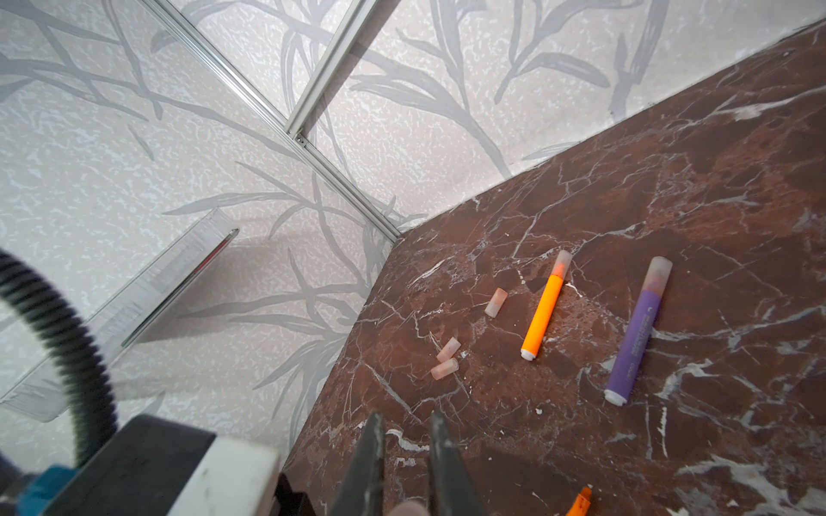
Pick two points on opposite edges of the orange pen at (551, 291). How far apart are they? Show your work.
Physical size ≈ 13.4 cm
Edges: (526, 359), (566, 251)
Size in pixels = √((566 - 526)² + (359 - 251)²) = 115 px
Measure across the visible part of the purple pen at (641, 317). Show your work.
Physical size ≈ 13.5 cm
Edges: (613, 404), (662, 257)
Size in pixels = √((662 - 613)² + (404 - 257)²) = 155 px
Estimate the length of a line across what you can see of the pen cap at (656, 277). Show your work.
Physical size ≈ 3.4 cm
Edges: (652, 291), (663, 257)
Size in pixels = √((663 - 652)² + (291 - 257)²) = 36 px
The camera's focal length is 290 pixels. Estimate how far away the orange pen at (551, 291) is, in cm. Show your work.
Depth = focal length · physical size / size in pixels = 290 · 13.4 / 115 = 33.8 cm
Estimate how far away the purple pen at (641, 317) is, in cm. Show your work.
Depth = focal length · physical size / size in pixels = 290 · 13.5 / 155 = 25.3 cm
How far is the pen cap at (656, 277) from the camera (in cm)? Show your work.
Depth = focal length · physical size / size in pixels = 290 · 3.4 / 36 = 27.4 cm
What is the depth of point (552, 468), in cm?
24.1
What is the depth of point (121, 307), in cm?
43.4
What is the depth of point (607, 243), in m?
0.334
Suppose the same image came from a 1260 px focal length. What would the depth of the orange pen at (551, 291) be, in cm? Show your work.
Depth = focal length · physical size / size in pixels = 1260 · 13.4 / 115 = 146.8 cm
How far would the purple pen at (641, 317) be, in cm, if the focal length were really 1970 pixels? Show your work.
Depth = focal length · physical size / size in pixels = 1970 · 13.5 / 155 = 171.6 cm
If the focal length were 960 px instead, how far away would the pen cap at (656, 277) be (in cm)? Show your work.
Depth = focal length · physical size / size in pixels = 960 · 3.4 / 36 = 90.7 cm
